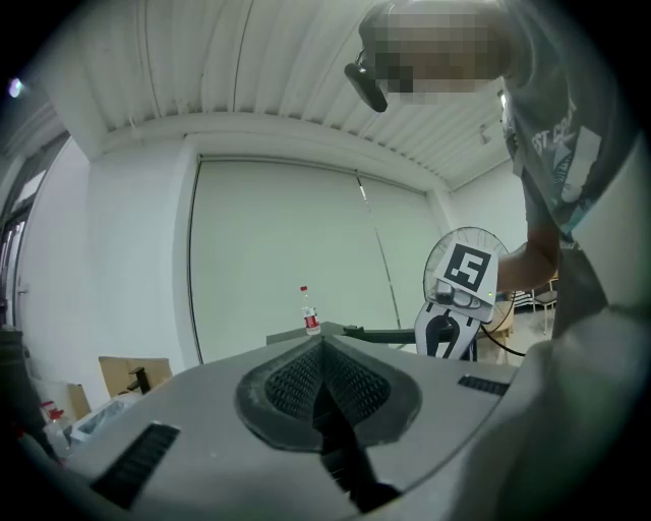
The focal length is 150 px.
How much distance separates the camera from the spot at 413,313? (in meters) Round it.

~1.52 m

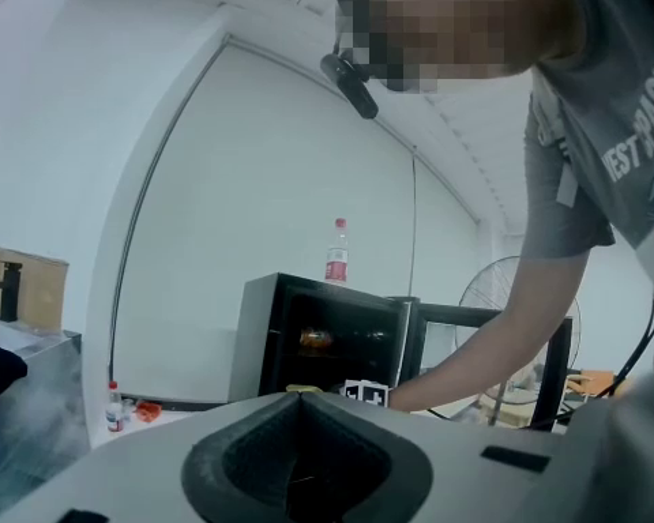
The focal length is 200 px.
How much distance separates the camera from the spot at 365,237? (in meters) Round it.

~1.28 m

